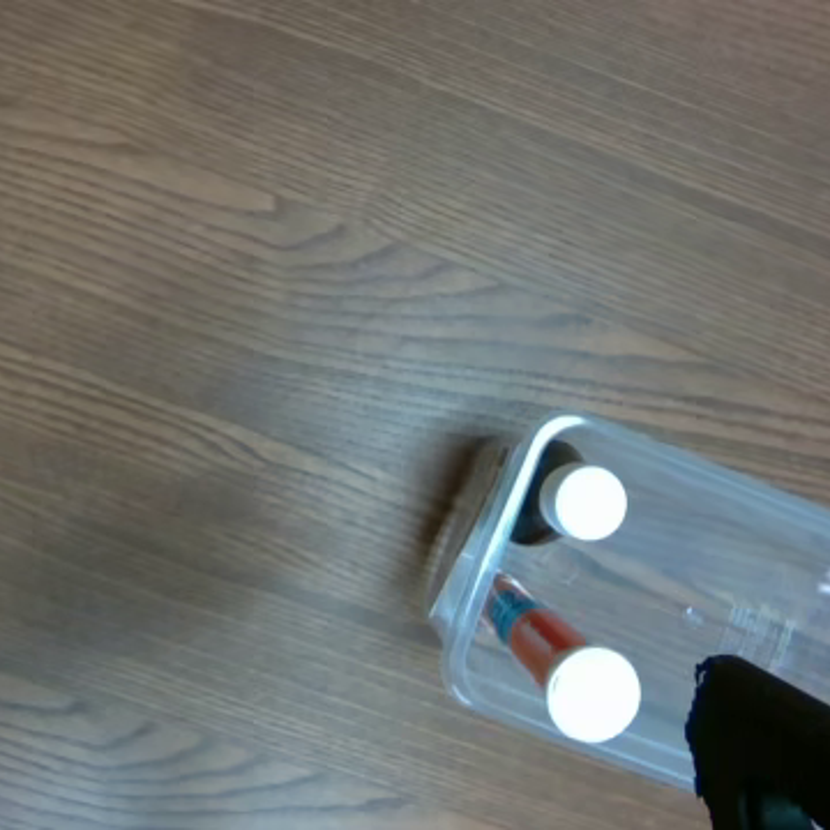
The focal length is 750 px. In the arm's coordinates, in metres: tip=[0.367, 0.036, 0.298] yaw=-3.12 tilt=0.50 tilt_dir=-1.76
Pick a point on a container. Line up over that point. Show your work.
Container: pixel (734, 572)
Going straight down, the gripper lands at: (262, 497)
Error right in the picture ≈ 0.268 m
Error up in the picture ≈ -0.042 m
Picture right, in the arm's axes = (cos(yaw), sin(yaw)) = (cos(-3.12), sin(-3.12)) = (-1.000, -0.022)
Picture up, in the arm's axes = (-sin(yaw), cos(yaw)) = (0.022, -1.000)
Move = error right * picture right + error up * picture up = 0.268 * (-1.000, -0.022) + (-0.042) * (0.022, -1.000) = (-0.269, 0.036) m
Target = tip + move = (0.367, 0.036) + (-0.269, 0.036) = (0.098, 0.072) m
Distance to move = sqrt((-0.269)^2 + 0.036^2) = 0.271 m
Lined up already (within 0.02 m)? 0.271 >= 0.02, so no
